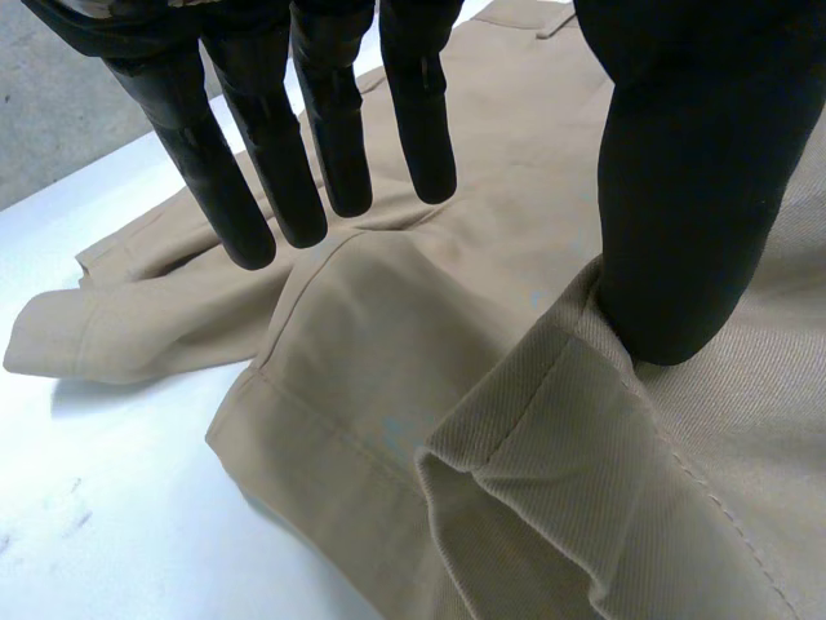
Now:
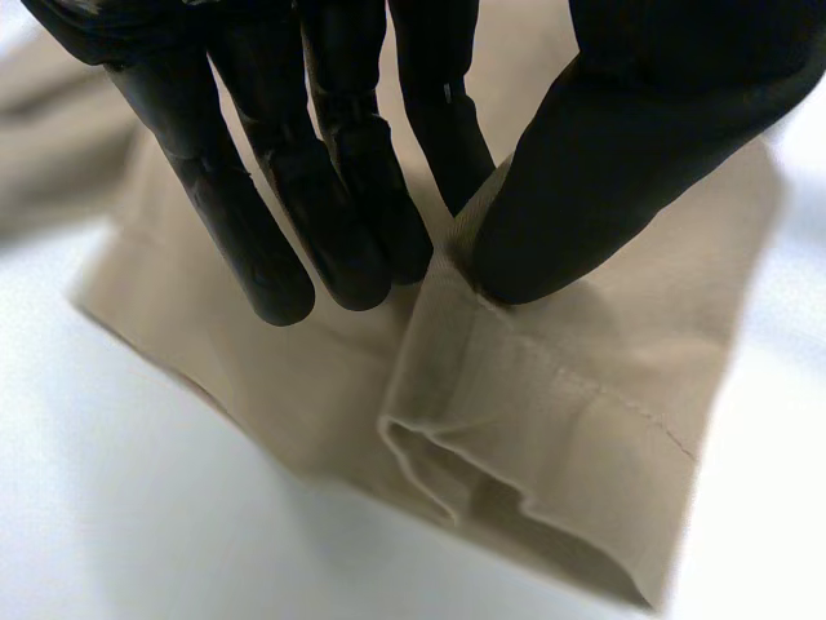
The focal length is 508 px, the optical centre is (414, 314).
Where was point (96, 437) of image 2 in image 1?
[222, 586]
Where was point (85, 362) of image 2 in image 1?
[215, 501]
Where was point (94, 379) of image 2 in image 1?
[223, 520]
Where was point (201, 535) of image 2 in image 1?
out of view
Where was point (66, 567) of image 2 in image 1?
out of view
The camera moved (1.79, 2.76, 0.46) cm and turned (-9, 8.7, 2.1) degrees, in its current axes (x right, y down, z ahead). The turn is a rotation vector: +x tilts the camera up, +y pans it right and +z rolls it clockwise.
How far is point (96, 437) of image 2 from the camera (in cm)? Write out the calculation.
In image 1: (222, 586)
Lens distortion: small
With the camera's turn undone = (222, 586) rotated by (9, -8.7, -2.1) degrees = (154, 513)
Shift in y = 513 − 437 = 76 px
Pixels from centre = 513 − 314 = 199 px
Depth = (focal length × move down − pixels from centre × move ahead) ÷ shift = (508 × 2.76 − 199 × 0.46) ÷ 76 = (1402.08 − 91.54) ÷ 76 = 1310.54 ÷ 76 = 17.2 cm
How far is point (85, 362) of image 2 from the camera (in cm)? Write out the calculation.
In image 1: (215, 501)
Lens distortion: small
With the camera's turn undone = (215, 501) rotated by (9, -8.7, -2.1) degrees = (138, 433)
Shift in y = 433 − 362 = 71 px
Pixels from centre = 433 − 314 = 119 px
Depth = (focal length × move down − pixels from centre × move ahead) ÷ shift = (508 × 2.76 − 119 × 0.46) ÷ 71 = (1402.08 − 54.74) ÷ 71 = 1347.34 ÷ 71 = 19.0 cm
